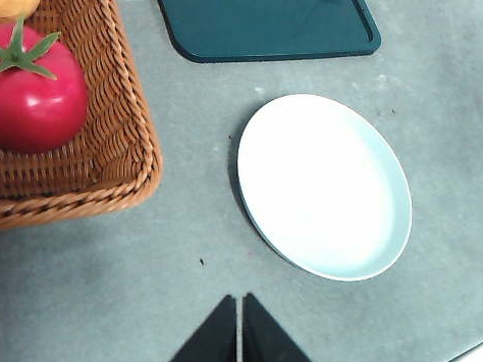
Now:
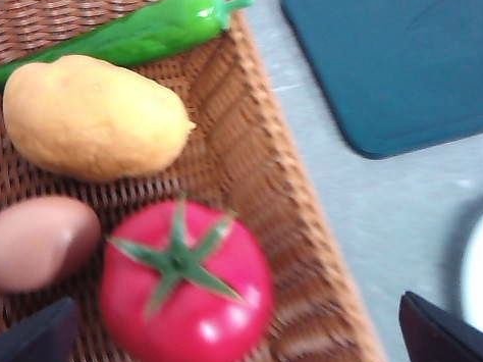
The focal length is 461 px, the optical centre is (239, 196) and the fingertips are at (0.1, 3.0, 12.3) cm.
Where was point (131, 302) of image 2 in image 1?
out of view
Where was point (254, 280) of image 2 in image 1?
[72, 81]
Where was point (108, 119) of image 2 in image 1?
out of view
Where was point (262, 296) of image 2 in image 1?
[77, 90]
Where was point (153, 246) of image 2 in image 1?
out of view
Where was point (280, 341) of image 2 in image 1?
[98, 153]
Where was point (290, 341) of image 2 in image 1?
[105, 152]
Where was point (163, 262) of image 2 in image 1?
[3, 54]
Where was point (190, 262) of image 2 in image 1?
[23, 57]
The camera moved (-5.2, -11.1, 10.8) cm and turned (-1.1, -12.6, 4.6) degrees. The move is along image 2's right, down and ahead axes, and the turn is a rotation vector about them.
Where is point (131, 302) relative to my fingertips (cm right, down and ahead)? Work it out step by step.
In image 1: out of view, so can't triangulate
Estimated depth ~ 19.7 cm
Right of the camera = (x - centre x) * depth / focal length = (131 - 239) * 19.7 / 461 = -4.6 cm
Down from the camera = (y - centre y) * depth / focal length = (302 - 196) * 19.7 / 461 = 4.5 cm
From the fingertips = (right, down, depth) - fingertips = (-4.6, 4.5, 19.7) - (0.1, 3.0, 12.3) = (-4.7, 1.5, 7.4) cm
Between the fingers? no
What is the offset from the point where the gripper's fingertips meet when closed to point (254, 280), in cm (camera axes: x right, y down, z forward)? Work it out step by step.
In image 1: (72, 81)
Lens distortion: small
Without the rotation = (72, 81) rotated by (1.1, 12.6, -4.6) degrees = (171, 87)
Parallax in y = 87 - 280 = -193 px
Pixels from centre = 87 - 196 = -109 px
Depth = (focal length * move down - pixels from centre * move ahead) / parallax = (461 * (-11.1) - (-109) * 10.8) / (-193) = (-5117.1 - (-1177.2)) / (-193) = -3939.9 / (-193) = 20.4 cm
Right of the camera = (x - centre x) * depth / focal length = (254 - 239) * 20.4 / 461 = 0.7 cm
Down from the camera = (y - centre y) * depth / focal length = (280 - 196) * 20.4 / 461 = 3.7 cm
From the fingertips = (right, down, depth) - fingertips = (0.7, 3.7, 20.4) - (0.1, 3.0, 12.3) = (0.6, 0.7, 8.1) cm
Between the fingers? no
